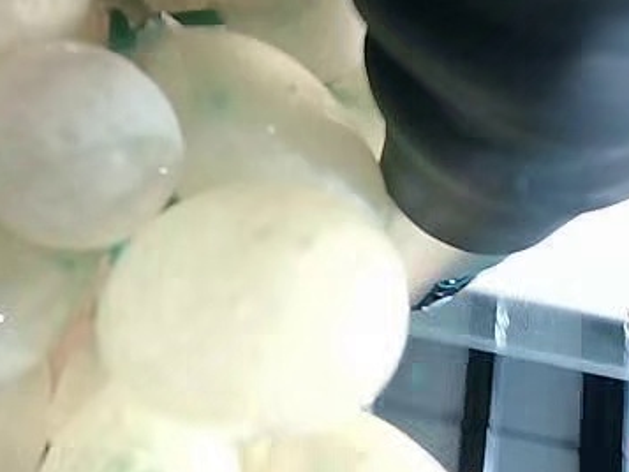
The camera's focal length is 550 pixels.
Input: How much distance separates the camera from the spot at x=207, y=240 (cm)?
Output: 7.1 centimetres
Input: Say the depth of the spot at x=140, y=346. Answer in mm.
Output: 77 millimetres
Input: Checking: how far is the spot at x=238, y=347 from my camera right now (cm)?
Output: 7.4 centimetres
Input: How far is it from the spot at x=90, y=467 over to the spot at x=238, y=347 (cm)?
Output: 2.3 centimetres
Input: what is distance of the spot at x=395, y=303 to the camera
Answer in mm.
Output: 77 millimetres
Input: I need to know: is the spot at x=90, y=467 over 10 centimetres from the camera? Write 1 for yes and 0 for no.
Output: 0
